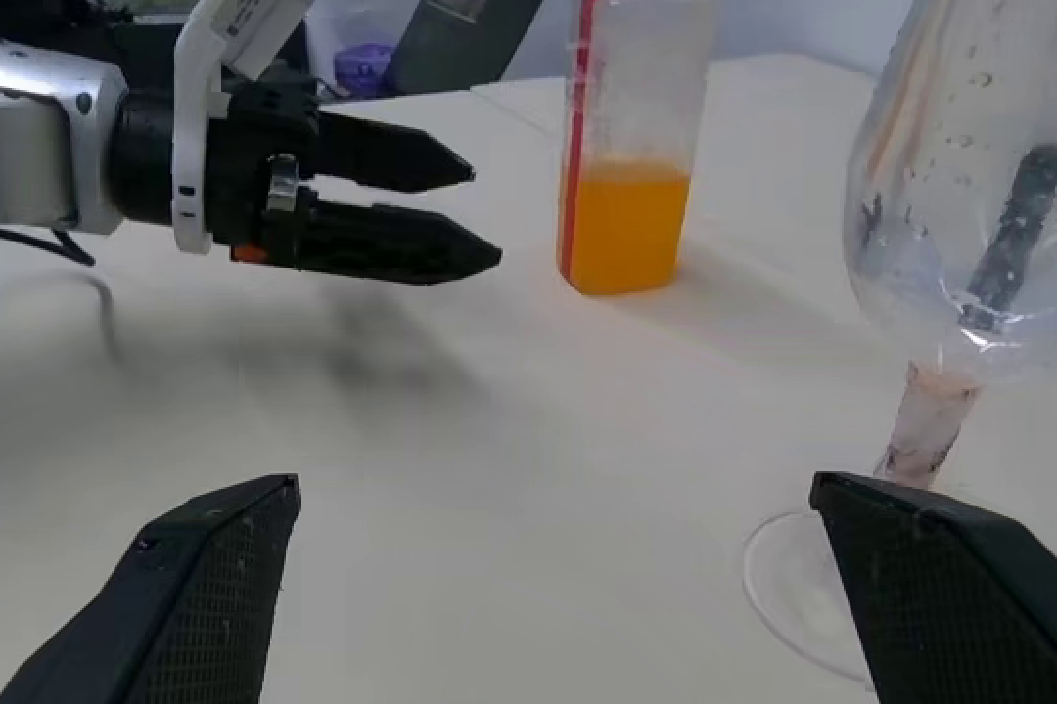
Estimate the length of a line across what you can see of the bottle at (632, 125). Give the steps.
True size ≈ 5.8 cm
Edges: (571, 118), (698, 134)
Size in pixels = √((698 - 571)² + (134 - 118)²) = 128 px
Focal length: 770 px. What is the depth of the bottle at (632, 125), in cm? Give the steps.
Distance = focal length · true size / size in pixels = 770 · 5.8 / 128 = 34.9 cm
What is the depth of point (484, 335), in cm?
35.3
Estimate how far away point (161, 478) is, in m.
0.276
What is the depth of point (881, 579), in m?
0.086
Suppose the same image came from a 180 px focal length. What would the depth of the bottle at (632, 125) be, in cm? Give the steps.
Distance = focal length · true size / size in pixels = 180 · 5.8 / 128 = 8.2 cm
